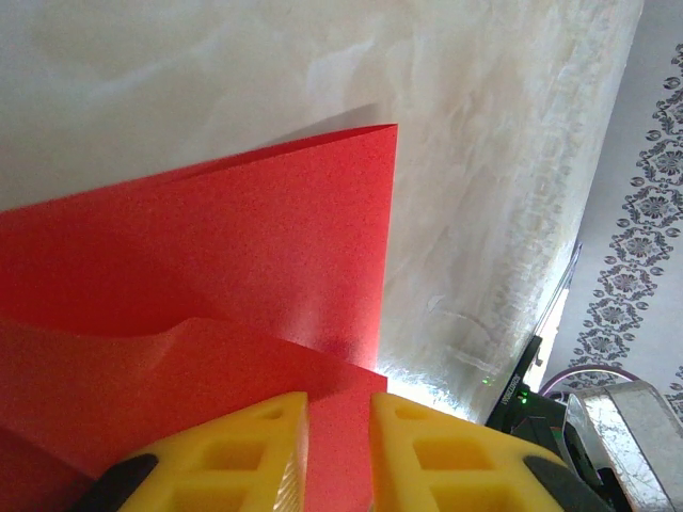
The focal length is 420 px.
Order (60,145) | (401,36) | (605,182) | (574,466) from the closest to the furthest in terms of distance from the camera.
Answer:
1. (60,145)
2. (401,36)
3. (574,466)
4. (605,182)

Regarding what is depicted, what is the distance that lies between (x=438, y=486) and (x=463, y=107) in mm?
110

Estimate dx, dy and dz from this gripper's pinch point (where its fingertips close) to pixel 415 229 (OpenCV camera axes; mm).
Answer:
(24, -43, 34)

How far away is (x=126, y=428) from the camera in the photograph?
61 mm

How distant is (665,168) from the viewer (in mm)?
512

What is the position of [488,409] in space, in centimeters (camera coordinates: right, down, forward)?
(13.0, 12.7, 35.3)

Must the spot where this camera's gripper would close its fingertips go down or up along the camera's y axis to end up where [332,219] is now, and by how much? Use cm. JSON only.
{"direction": "up", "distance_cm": 4.3}

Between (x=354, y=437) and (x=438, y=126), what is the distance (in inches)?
3.57

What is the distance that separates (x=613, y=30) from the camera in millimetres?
311

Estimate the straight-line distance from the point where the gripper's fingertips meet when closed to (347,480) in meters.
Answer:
0.039

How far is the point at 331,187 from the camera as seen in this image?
0.273ft

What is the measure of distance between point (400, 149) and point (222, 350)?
0.066 meters

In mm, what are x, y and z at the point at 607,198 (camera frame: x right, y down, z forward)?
(370, -82, 563)

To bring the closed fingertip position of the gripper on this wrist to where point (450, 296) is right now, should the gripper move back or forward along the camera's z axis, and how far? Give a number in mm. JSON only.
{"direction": "forward", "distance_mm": 82}

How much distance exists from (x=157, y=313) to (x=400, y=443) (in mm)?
43

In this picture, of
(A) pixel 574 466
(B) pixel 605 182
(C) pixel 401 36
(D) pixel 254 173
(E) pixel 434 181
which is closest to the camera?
(D) pixel 254 173

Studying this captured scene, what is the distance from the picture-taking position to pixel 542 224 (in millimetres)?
305

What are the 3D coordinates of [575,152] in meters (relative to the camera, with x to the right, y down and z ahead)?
(0.193, -0.086, 0.332)

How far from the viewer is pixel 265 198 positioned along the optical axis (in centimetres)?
7.1

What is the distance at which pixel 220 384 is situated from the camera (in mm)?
73

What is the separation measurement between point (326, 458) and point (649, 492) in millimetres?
86

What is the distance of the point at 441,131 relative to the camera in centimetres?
12.2

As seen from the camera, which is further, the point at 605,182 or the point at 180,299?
the point at 605,182

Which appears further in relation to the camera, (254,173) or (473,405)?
(473,405)

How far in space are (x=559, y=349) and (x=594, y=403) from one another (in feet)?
2.176

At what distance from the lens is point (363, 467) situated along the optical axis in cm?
12.7

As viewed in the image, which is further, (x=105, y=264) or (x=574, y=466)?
(x=574, y=466)
